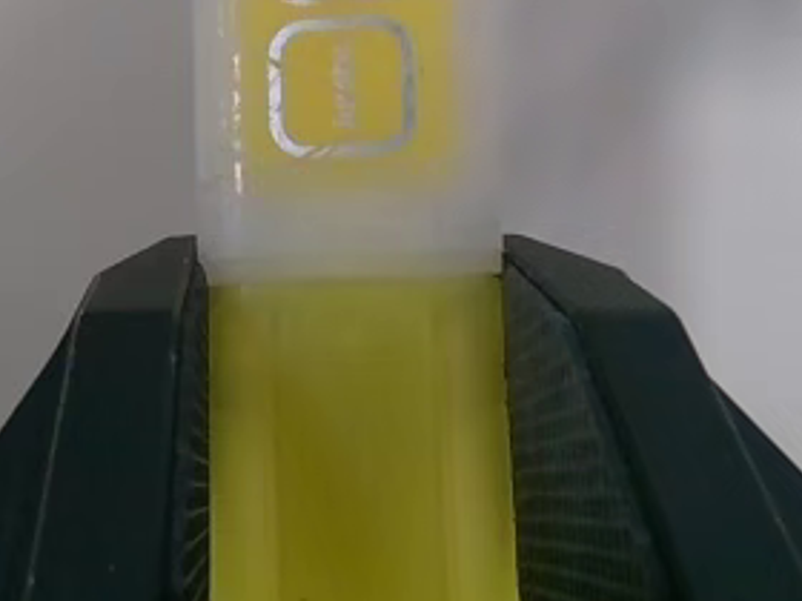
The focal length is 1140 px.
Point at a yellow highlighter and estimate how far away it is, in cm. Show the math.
Position in the image: (350, 230)
Edge pixels: (198, 110), (484, 101)
Apparent size = sqrt((484 - 198)^2 + (110 - 101)^2) = 286 px
Physical size: about 2.3 cm
Distance from the camera = focal length * physical size / apparent size = 1140 * 2.3 / 286 = 9.2 cm
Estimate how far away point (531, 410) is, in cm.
8.2
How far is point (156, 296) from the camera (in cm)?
8.1
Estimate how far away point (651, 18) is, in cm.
19.4
